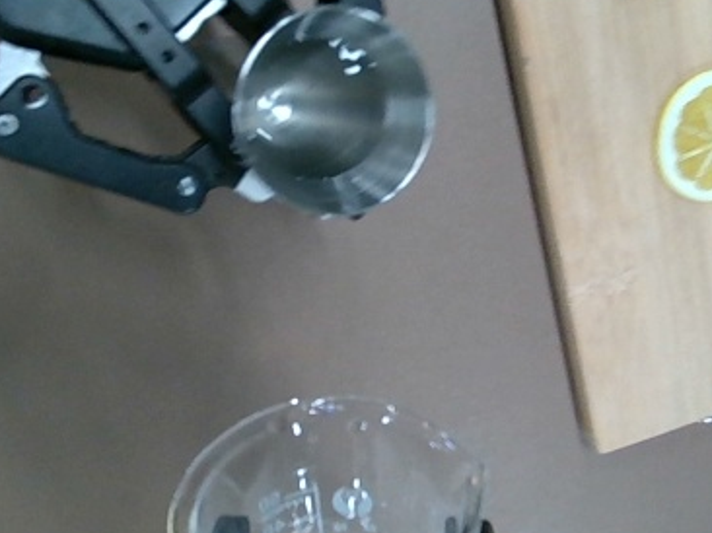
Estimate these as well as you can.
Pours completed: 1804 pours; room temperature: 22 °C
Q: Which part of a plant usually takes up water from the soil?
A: The roots
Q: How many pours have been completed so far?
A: 1804 pours have been completed so far.
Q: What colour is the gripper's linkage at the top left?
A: Mostly black
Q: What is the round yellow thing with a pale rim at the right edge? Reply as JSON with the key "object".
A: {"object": "lemon slice"}
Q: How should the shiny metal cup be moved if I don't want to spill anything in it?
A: Slowly, keeping it upright
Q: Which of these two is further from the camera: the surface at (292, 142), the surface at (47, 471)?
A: surface at (47, 471)
